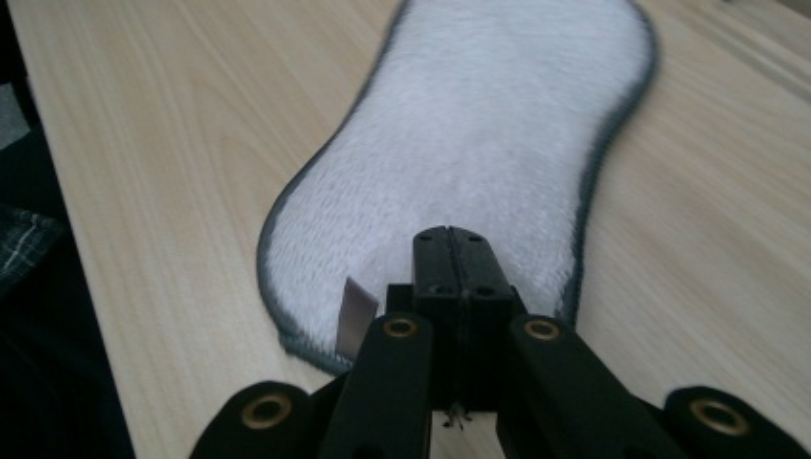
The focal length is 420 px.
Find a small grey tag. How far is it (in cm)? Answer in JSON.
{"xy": [358, 305], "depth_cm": 11.3}
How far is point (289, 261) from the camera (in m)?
0.14
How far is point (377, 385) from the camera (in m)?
0.06
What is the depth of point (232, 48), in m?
0.19
